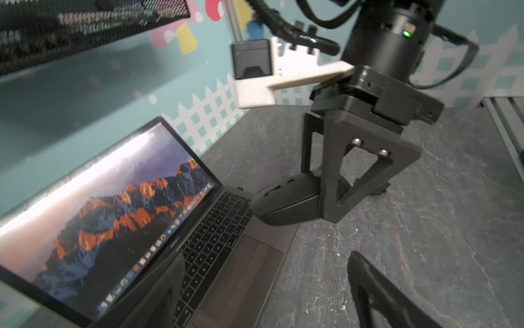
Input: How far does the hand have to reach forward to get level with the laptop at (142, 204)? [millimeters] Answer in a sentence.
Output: The approach depth from the fingertips to the laptop at (142, 204) is about 209 mm.
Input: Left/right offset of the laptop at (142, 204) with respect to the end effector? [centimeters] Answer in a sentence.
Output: To line the gripper up with the laptop at (142, 204), it needs to move 22.9 cm left.
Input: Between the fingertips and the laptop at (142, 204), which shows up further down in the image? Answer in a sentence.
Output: The fingertips are further down in the image.
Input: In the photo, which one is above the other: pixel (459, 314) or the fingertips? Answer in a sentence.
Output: In the photo, the fingertips are above pixel (459, 314).
